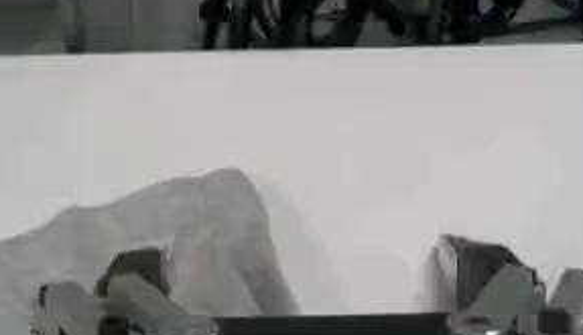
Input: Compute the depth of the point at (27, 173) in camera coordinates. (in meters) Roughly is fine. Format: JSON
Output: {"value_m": 0.27}
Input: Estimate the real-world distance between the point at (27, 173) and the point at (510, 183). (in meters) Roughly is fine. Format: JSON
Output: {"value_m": 0.19}
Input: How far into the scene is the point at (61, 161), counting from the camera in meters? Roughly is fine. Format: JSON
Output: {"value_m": 0.27}
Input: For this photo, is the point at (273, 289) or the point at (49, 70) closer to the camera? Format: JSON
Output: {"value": "point at (273, 289)"}
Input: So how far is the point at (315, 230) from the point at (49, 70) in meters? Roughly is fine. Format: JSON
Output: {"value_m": 0.17}
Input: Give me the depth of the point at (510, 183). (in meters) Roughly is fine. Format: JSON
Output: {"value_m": 0.26}
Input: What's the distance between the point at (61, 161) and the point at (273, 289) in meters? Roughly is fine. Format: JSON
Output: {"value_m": 0.11}
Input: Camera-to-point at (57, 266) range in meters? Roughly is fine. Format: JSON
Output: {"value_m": 0.23}
